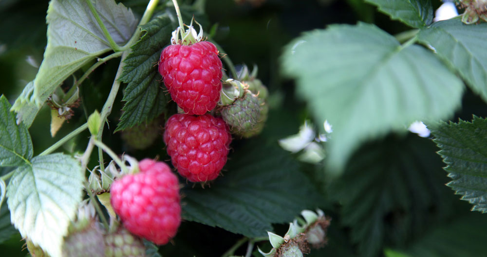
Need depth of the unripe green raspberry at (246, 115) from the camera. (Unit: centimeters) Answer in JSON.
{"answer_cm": 18.4}
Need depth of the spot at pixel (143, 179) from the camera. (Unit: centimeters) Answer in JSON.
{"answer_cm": 15.3}
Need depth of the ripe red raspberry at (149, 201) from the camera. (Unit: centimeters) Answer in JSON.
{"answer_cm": 15.2}
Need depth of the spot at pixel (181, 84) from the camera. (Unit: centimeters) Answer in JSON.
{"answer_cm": 17.2}
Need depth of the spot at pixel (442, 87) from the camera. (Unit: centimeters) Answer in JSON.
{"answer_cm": 13.7}
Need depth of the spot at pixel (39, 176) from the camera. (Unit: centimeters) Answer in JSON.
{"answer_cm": 16.3}
